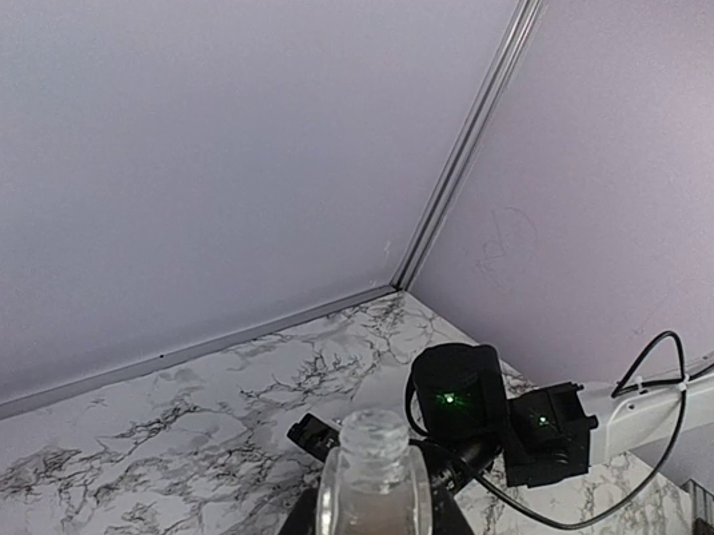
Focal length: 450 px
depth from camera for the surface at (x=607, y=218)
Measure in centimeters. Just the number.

69.2

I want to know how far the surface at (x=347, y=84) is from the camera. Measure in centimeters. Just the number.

52.6

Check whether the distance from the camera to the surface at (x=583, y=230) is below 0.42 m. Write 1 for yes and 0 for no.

0

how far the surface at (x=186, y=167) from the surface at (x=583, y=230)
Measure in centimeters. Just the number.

64.4

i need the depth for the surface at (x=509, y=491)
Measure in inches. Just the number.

19.5

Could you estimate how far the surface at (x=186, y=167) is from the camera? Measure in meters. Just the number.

0.422

